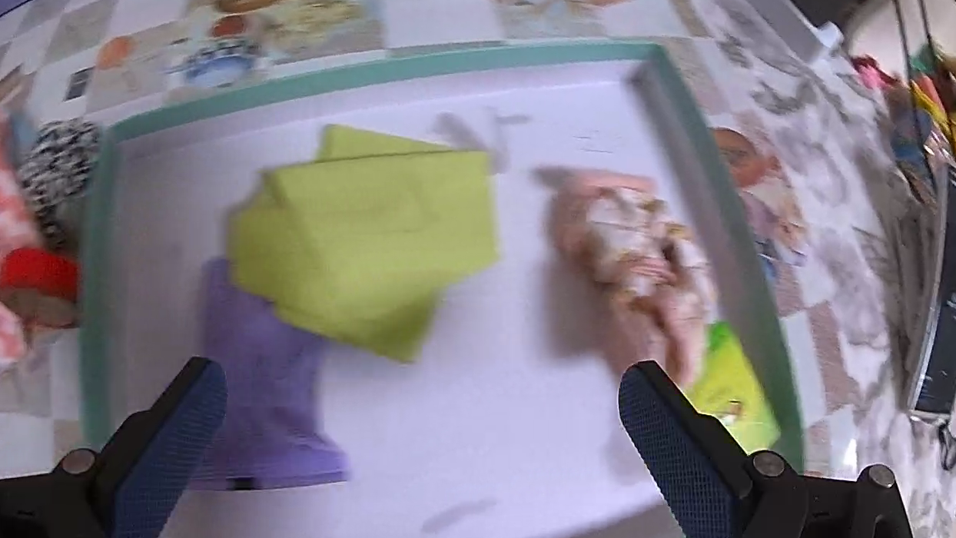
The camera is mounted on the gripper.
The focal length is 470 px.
[request] Which side should I shove the purple soft pouch from, left or right, so it slides out of the frame across the closer side edge?
[reply] right
[request] Suppose the image is mirrored so that its top and bottom trade places. Is the purple soft pouch then on the left or right side?
[reply] left
